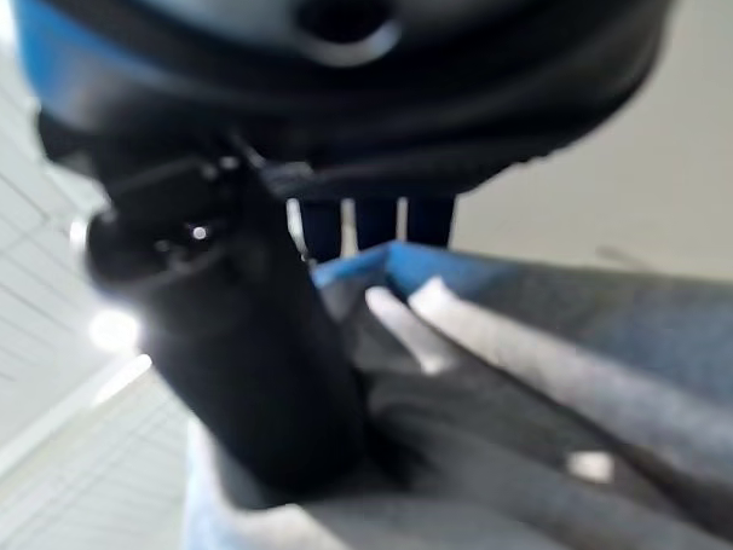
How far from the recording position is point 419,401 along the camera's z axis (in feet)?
0.256

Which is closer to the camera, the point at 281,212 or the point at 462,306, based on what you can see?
the point at 281,212

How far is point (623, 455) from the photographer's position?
66 millimetres

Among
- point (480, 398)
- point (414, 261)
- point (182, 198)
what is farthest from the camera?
point (414, 261)

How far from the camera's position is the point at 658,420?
0.065 meters

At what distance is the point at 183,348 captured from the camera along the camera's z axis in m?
0.057

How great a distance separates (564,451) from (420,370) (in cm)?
3.1

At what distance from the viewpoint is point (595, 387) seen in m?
0.072

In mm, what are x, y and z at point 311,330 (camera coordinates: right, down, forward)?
(-10, 10, 64)

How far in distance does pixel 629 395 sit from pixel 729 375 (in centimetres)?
1.6

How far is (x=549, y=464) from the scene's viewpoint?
66 millimetres

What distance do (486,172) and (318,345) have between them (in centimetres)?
4.5

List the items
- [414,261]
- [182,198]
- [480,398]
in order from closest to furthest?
[182,198] → [480,398] → [414,261]

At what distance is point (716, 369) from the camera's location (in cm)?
6.4

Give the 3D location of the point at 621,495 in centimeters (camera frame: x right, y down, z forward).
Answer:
(4.2, 3.6, 5.9)

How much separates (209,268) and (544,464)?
6.6 centimetres

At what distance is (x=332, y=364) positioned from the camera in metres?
0.068

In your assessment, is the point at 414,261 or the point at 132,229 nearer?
the point at 132,229

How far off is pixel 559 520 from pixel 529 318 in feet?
0.132

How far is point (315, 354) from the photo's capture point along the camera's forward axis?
0.064 m

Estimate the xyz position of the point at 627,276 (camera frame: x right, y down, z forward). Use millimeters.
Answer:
(58, 0, 81)

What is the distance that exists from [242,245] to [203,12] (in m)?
0.029
